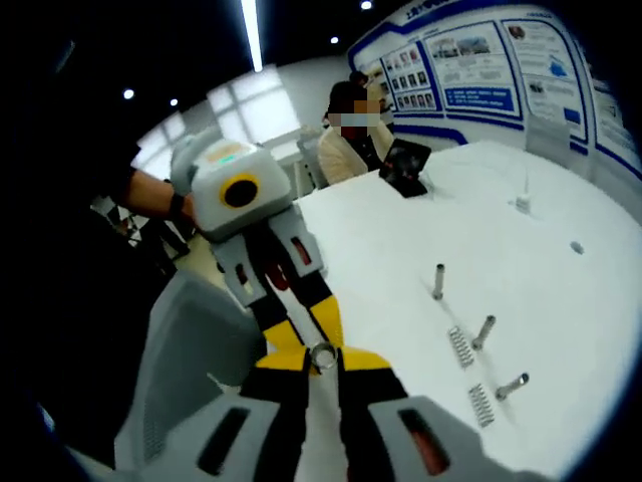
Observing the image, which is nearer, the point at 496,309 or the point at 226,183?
the point at 226,183

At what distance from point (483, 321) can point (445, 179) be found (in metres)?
0.47

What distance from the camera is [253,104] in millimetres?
3368

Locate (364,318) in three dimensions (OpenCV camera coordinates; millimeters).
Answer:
(56, 96, 277)

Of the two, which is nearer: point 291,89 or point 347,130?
point 347,130

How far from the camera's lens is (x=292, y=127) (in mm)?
3781

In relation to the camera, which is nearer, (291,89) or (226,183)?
(226,183)

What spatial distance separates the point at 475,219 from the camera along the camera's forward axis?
35.4 cm

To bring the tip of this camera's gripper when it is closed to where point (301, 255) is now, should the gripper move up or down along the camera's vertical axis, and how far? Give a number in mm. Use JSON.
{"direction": "up", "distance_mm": 57}

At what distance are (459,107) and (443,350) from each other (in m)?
2.80

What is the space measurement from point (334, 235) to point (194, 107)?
15.552 ft

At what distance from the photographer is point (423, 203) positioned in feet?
1.51

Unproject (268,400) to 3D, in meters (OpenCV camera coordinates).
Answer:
(-0.019, 0.051, 0.056)

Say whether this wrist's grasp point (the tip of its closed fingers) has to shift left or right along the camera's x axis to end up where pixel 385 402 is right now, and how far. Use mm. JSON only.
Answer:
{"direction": "right", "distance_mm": 16}

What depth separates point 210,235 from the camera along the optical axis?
0.14 metres

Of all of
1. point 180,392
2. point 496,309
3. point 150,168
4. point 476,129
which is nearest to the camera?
point 180,392

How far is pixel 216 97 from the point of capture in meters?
3.07

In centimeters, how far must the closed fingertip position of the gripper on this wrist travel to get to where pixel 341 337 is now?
1.3

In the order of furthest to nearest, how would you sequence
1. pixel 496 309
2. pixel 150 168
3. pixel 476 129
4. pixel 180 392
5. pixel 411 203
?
pixel 150 168, pixel 476 129, pixel 411 203, pixel 496 309, pixel 180 392

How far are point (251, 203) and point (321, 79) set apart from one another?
15.734ft

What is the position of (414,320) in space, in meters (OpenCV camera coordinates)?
(0.118, 0.094, 0.247)

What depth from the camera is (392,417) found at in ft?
0.15

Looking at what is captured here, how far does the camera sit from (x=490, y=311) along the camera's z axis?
20.7 cm

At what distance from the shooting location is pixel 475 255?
28.8 centimetres

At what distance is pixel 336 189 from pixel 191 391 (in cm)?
67.7

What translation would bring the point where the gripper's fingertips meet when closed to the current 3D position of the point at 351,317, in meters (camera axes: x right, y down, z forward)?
(0.034, 0.035, 0.160)

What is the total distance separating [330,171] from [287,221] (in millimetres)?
829
